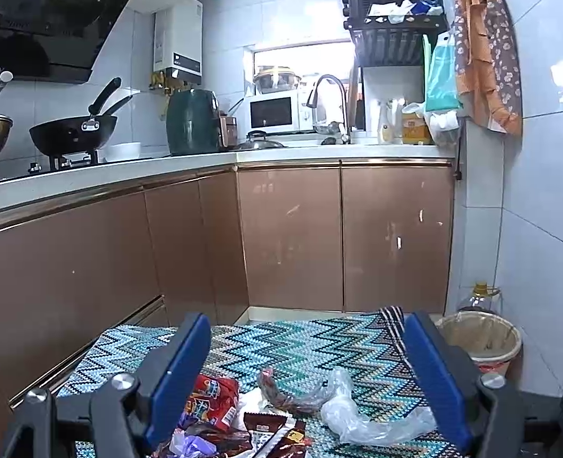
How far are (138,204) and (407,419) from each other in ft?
2.54

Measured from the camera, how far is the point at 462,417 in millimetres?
62

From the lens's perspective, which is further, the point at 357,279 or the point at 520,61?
the point at 357,279

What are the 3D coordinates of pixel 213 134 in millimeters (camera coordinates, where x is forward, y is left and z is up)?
(1427, 317, 428)

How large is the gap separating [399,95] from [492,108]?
906 millimetres

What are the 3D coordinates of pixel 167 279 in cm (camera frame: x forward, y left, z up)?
(92.4, 34.3, -14.8)

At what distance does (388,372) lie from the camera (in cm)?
43.7

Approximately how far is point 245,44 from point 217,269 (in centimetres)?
141.4

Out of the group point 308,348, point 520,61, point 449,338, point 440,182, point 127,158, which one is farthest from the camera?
point 127,158

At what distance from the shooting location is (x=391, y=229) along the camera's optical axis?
4.089 ft

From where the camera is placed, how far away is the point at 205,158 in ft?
3.67

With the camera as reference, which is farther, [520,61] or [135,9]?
[135,9]

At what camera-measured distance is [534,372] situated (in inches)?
23.43

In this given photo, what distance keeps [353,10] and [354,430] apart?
56.27 inches

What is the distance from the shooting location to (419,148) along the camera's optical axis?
1127 millimetres

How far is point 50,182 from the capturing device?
0.52 meters

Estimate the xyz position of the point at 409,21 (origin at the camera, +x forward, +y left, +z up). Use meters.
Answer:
(0.992, -0.474, 0.797)

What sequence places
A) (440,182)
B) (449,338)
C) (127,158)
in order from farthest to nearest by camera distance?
1. (127,158)
2. (440,182)
3. (449,338)

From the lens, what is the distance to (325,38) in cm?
169.1

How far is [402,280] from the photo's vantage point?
1.28 m

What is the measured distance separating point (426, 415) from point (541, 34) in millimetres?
864

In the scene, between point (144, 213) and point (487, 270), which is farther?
point (487, 270)

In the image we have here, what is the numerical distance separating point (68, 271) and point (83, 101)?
94.0 centimetres
